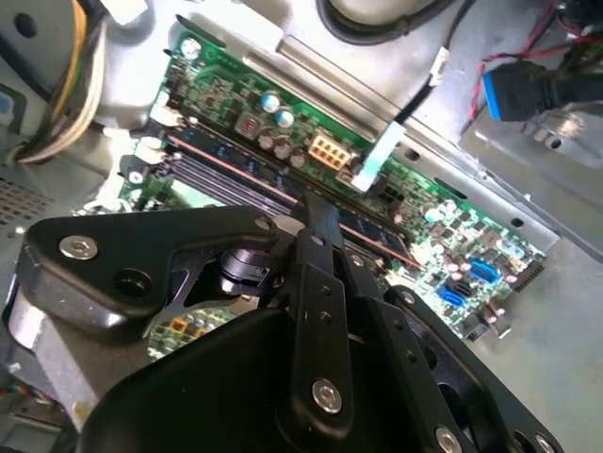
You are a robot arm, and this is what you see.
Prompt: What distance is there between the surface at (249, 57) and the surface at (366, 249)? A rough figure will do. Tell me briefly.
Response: Just about 12 cm.

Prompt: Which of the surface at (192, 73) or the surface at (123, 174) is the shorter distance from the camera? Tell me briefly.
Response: Looks like the surface at (192, 73).

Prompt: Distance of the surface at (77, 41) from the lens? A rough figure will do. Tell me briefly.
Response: Depth: 17 cm.

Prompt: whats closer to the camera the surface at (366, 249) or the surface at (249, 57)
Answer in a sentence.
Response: It looks like the surface at (249, 57) is nearer.

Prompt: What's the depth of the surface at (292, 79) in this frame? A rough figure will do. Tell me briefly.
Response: Depth: 19 cm.

